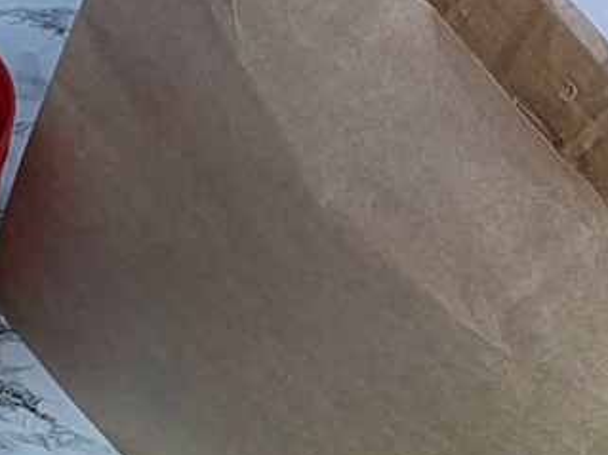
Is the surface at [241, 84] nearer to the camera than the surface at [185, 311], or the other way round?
The surface at [241, 84].
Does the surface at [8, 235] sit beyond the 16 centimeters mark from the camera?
Yes.
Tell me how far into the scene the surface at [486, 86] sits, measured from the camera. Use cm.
14.9 centimeters.
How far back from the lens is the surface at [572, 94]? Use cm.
24.2 centimeters.
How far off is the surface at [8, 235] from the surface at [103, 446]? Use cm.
13.7 centimeters.
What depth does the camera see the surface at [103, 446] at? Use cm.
35.2 centimeters.
